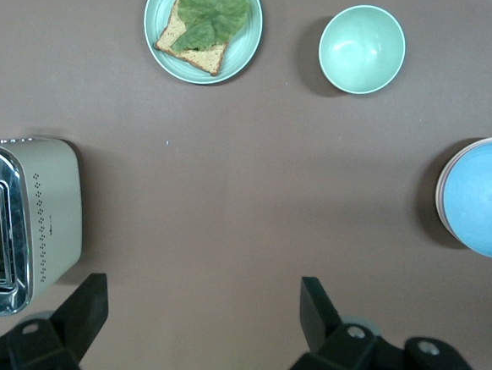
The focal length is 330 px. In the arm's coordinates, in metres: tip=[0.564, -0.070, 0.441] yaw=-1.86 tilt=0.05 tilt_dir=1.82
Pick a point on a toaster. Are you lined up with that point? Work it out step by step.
Toaster: at (16, 194)
Spot straight below the gripper: (229, 177)
Gap right in the image ≈ -0.284 m
Gap up in the image ≈ 0.004 m
Image right, in the arm's axes = (cos(yaw), sin(yaw)) = (cos(-1.86), sin(-1.86)) = (-0.285, -0.958)
Image up, in the arm's axes = (-sin(yaw), cos(yaw)) = (0.958, -0.285)
Move = gap right × image right + gap up × image up = -0.284 × (-0.285, -0.958) + 0.004 × (0.958, -0.285) = (0.085, 0.271) m
Goal = tip + move = (0.564, -0.070) + (0.085, 0.271) = (0.649, 0.201) m
Distance to move = √(0.085² + 0.271²) = 0.284 m
Lined up (within 0.02 m)? 0.284 ≥ 0.02, so no
